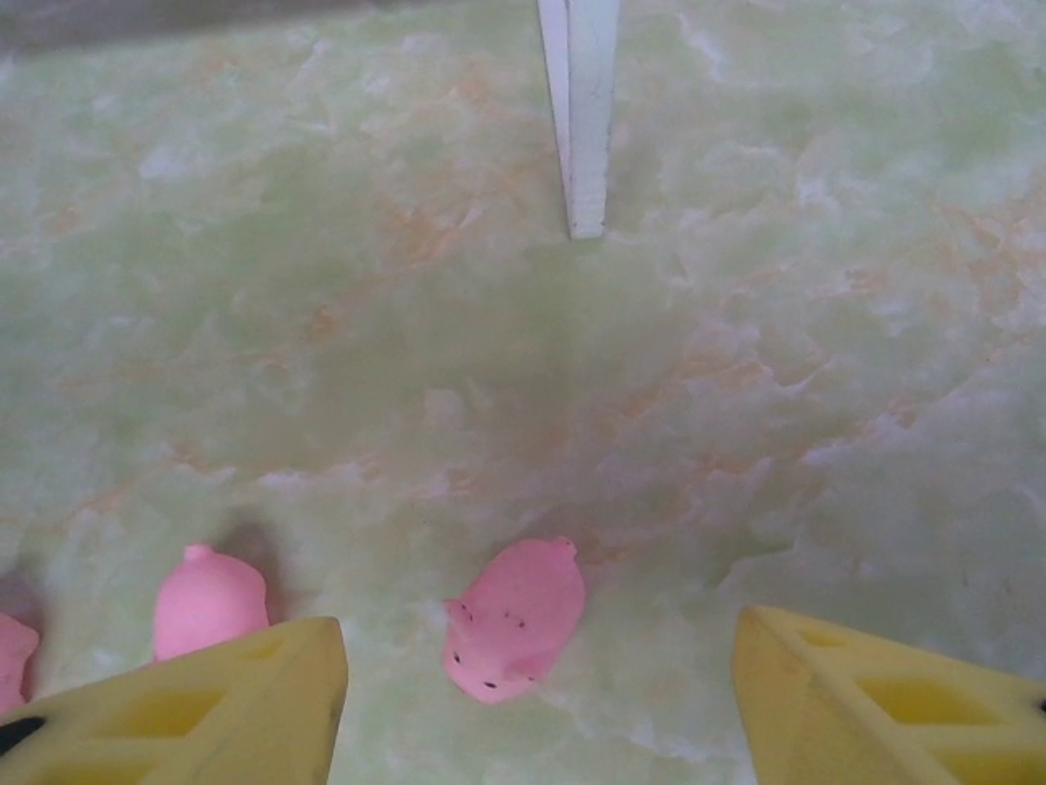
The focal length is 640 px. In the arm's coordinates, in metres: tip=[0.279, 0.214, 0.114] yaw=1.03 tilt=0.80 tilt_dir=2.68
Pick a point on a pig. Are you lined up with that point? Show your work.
Pig: at (515, 619)
Spot straight below the gripper: (566, 640)
Offset right in the picture ≈ -0.013 m
Offset up in the picture ≈ 0.005 m
Picture right, in the arm's axes = (cos(yaw), sin(yaw)) = (cos(1.03), sin(1.03)) = (0.515, 0.857)
Picture up, in the arm's axes = (-sin(yaw), cos(yaw)) = (-0.857, 0.515)
Move = offset right × picture right + offset up × picture up = -0.013 × (0.515, 0.857) + 0.005 × (-0.857, 0.515) = (-0.011, -0.009) m
Goal = tip + move = (0.279, 0.214) + (-0.011, -0.009) = (0.268, 0.205) m
Distance to move = √((-0.011)² + (-0.009)²) = 0.014 m
Lined up (within 0.02 m)? 0.014 < 0.02, so yes
